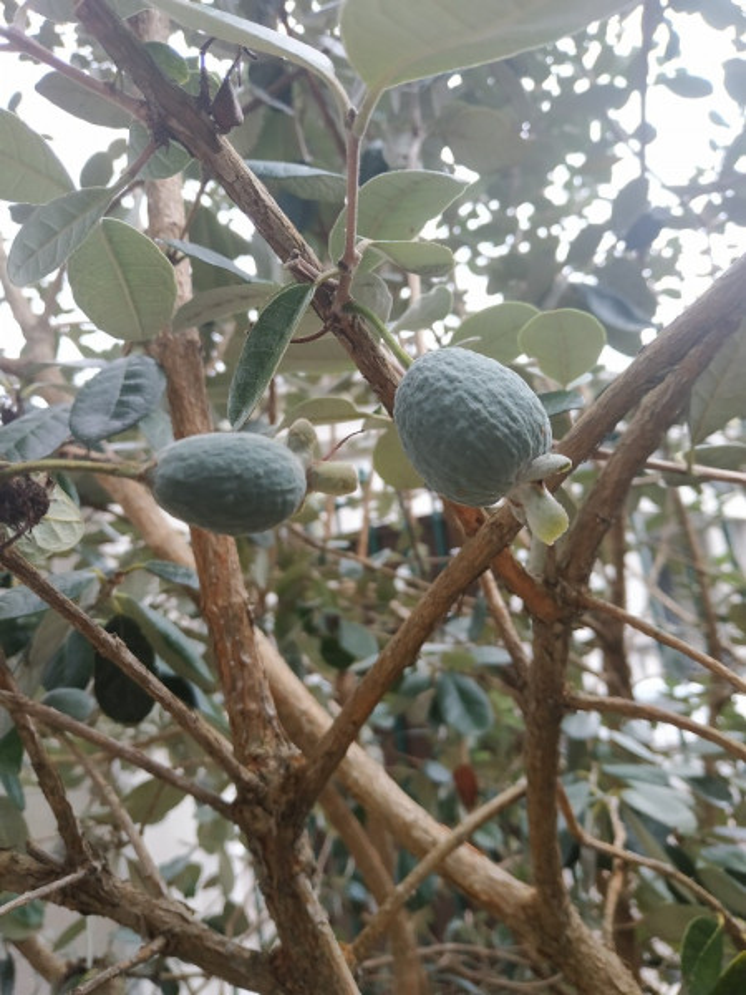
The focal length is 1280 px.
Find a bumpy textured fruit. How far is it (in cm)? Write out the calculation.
Location: (479, 436)
Opposite edges: (413, 364), (566, 528)
Apparent size = sqrt((566 - 413)**2 + (528 - 364)**2) = 224 px
True size ~ 6.0 cm
Depth = focal length * true size / apparent size = 1280 * 6.0 / 224 = 34.3 cm
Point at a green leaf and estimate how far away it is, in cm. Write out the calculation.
Location: (266, 350)
Opposite edges: (231, 423), (299, 284)
Apparent size = sqrt((299 - 231)**2 + (423 - 284)**2) = 155 px
True size ~ 4.6 cm
Depth = focal length * true size / apparent size = 1280 * 4.6 / 155 = 38.0 cm
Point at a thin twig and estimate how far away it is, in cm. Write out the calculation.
Location: (431, 866)
Opposite edges: (352, 952), (519, 781)
Apparent size = sqrt((519 - 352)**2 + (952 - 781)**2) = 239 px
True size ~ 9.4 cm
Depth = focal length * true size / apparent size = 1280 * 9.4 / 239 = 50.3 cm
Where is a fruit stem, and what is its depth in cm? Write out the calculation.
Location: (382, 332)
Opposite edges: (352, 300), (411, 364)
Apparent size = sqrt((411 - 352)**2 + (364 - 300)**2) = 87 px
True size ~ 2.6 cm
Depth = focal length * true size / apparent size = 1280 * 2.6 / 87 = 38.3 cm
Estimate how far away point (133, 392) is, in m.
0.465
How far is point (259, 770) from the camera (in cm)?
47.8
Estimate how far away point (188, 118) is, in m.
0.403
